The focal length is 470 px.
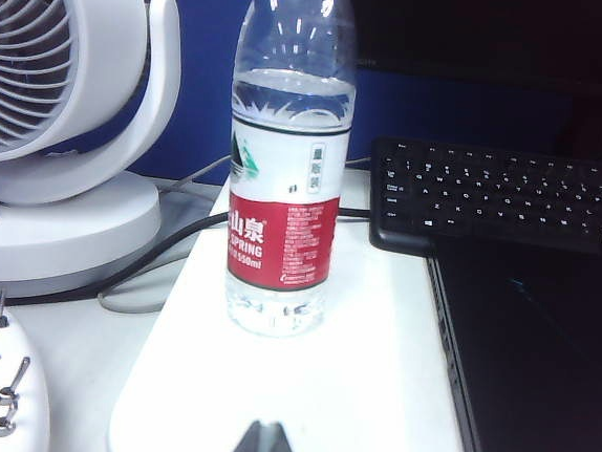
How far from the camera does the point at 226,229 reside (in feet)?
1.303

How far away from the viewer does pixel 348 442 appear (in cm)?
21.3

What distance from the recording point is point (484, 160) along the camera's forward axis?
468 millimetres

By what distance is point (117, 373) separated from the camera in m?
0.307

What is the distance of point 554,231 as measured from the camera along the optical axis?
40.2cm

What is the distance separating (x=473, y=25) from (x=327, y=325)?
0.296m

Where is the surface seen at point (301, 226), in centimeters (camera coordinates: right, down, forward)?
(0.0, 0.0, 24.8)

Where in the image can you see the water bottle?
(286, 162)

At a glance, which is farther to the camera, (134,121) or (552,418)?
(134,121)

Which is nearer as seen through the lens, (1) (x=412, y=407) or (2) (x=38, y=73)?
(1) (x=412, y=407)

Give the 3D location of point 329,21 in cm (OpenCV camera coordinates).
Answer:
(1.4, -9.5, 22.5)

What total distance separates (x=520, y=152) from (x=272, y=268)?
13.57 inches

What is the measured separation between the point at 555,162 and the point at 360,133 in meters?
0.217

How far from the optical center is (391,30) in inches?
16.47

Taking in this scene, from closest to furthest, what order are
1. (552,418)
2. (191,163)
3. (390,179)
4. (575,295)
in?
(552,418) → (575,295) → (390,179) → (191,163)

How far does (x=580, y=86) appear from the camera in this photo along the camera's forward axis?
0.436 m

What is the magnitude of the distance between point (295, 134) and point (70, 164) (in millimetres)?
264

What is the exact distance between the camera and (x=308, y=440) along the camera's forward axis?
8.34 inches
